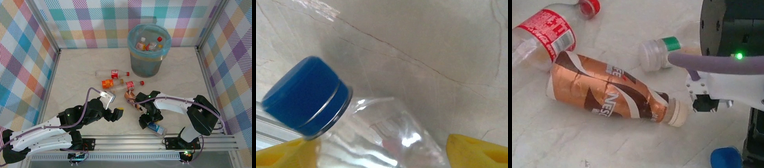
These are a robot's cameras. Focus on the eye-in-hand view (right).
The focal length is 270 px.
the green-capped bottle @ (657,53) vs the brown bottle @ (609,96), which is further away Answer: the green-capped bottle
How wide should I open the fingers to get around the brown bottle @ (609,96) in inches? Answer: roughly 2.0in
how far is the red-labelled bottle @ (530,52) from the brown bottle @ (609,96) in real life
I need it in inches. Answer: roughly 4.1in
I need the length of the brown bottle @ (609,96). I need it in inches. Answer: roughly 6.4in
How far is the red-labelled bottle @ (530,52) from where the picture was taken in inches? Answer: roughly 11.9in
